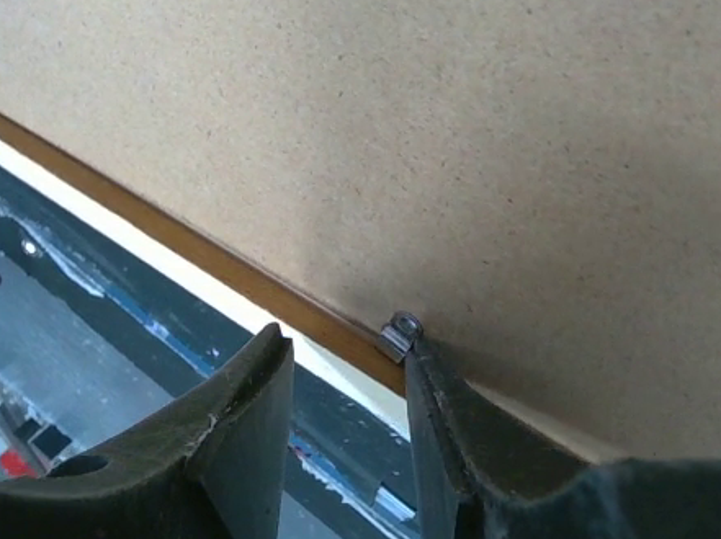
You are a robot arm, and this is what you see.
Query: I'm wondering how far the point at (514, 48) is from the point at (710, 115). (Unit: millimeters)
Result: 29
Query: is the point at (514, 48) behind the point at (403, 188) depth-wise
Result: No
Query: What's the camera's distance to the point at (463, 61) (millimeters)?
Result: 102
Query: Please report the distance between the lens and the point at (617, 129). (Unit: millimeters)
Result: 94
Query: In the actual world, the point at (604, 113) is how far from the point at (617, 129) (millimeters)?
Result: 3
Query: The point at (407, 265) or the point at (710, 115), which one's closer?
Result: point at (710, 115)
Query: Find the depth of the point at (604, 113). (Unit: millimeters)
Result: 93
